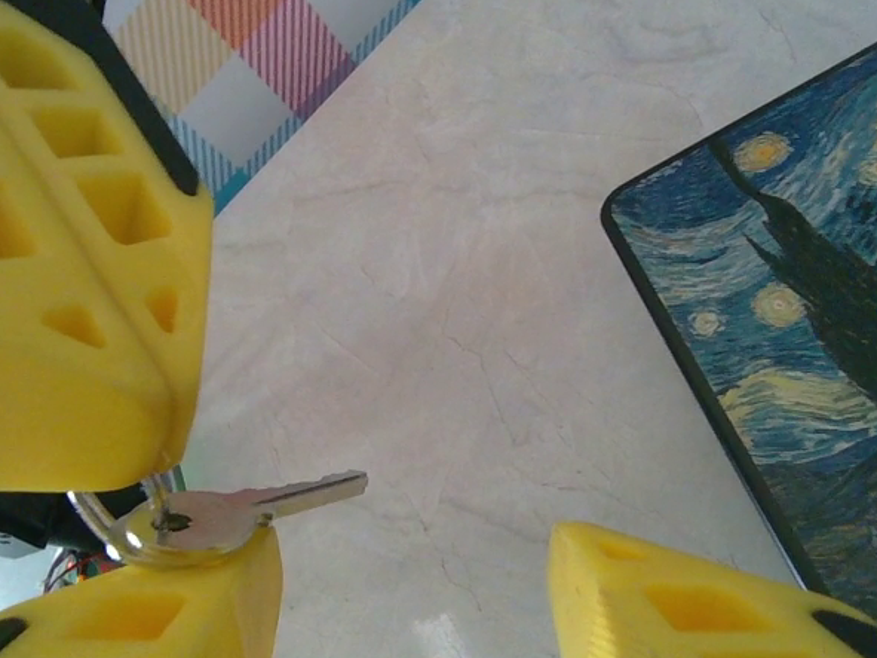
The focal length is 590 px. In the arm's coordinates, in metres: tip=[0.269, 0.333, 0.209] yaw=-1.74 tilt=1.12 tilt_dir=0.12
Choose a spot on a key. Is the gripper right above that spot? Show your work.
Key: at (270, 501)
Where the gripper would land: (657, 648)
Error right in the image ≈ -0.015 m
Error up in the image ≈ 0.007 m
Image right, in the arm's axes = (cos(yaw), sin(yaw)) = (cos(-1.74), sin(-1.74)) = (-0.168, -0.986)
Image up, in the arm's axes = (-sin(yaw), cos(yaw)) = (0.986, -0.168)
Move = error right * image right + error up * image up = -0.015 * (-0.168, -0.986) + 0.007 * (0.986, -0.168) = (0.009, 0.014) m
New position = tip + move = (0.269, 0.333) + (0.009, 0.014) = (0.278, 0.347) m
Distance to move = sqrt(0.009^2 + 0.014^2) = 0.017 m
Lined up (within 0.02 m)? 0.017 < 0.02, so yes
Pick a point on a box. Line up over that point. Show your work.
Box: at (766, 333)
Where the gripper would land: (657, 648)
Error right in the image ≈ 0.069 m
Error up in the image ≈ 0.079 m
Image right, in the arm's axes = (cos(yaw), sin(yaw)) = (cos(-1.74), sin(-1.74)) = (-0.168, -0.986)
Image up, in the arm's axes = (-sin(yaw), cos(yaw)) = (0.986, -0.168)
Move = error right * image right + error up * image up = 0.069 * (-0.168, -0.986) + 0.079 * (0.986, -0.168) = (0.066, -0.081) m
New position = tip + move = (0.269, 0.333) + (0.066, -0.081) = (0.335, 0.252) m
Distance to move = sqrt(0.066^2 + (-0.081)^2) = 0.104 m
Lined up before the move (within 0.02 m)? 0.104 >= 0.02, so no
